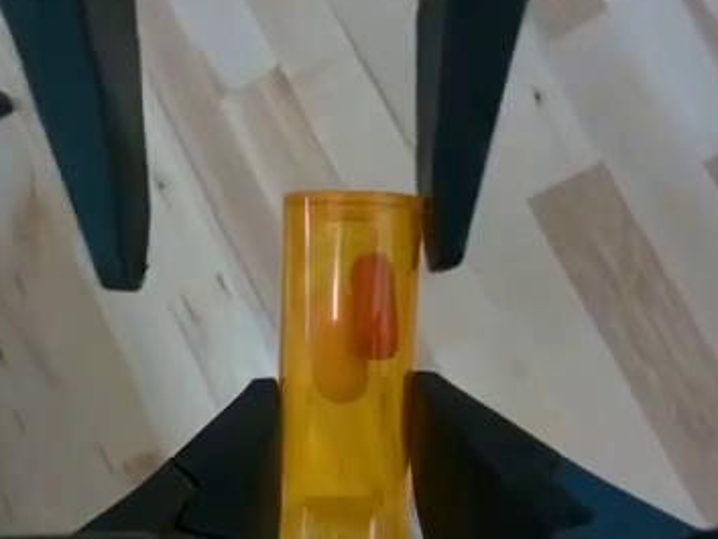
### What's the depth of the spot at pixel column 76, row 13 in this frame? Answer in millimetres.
91 millimetres

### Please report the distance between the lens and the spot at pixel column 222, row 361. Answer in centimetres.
40.0 centimetres

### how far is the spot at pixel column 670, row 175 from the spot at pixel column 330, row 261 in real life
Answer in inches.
13.3 inches

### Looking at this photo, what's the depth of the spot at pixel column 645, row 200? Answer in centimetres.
38.4 centimetres

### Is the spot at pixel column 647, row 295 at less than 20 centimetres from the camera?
no

